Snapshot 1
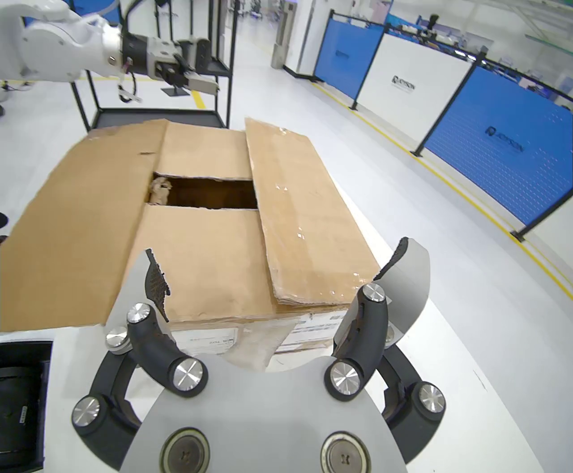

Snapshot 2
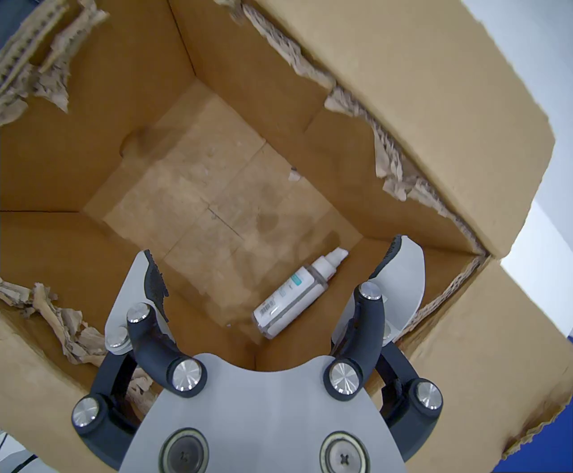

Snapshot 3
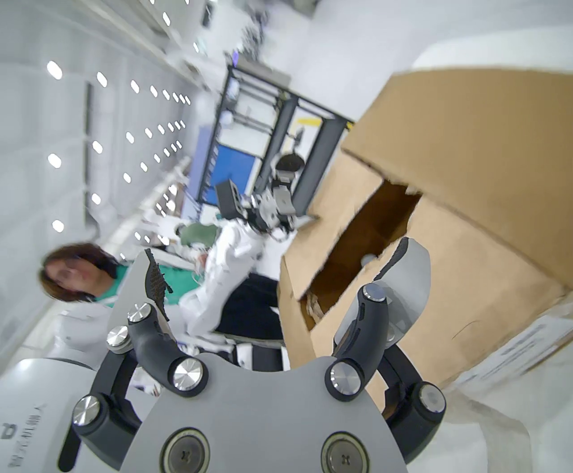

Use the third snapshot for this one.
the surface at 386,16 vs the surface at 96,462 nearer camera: the surface at 96,462
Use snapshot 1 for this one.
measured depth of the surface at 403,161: 2.4 m
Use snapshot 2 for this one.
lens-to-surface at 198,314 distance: 0.3 m
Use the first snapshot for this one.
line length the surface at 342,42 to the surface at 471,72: 2.2 m
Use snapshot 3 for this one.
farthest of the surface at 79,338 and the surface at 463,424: the surface at 79,338
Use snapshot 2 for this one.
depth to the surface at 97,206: 0.3 m
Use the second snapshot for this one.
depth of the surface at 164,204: 0.3 m
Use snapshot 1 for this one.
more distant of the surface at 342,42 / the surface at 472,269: the surface at 342,42
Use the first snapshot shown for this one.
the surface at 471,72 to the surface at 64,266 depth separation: 1.8 m
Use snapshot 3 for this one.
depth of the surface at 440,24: 1.1 m
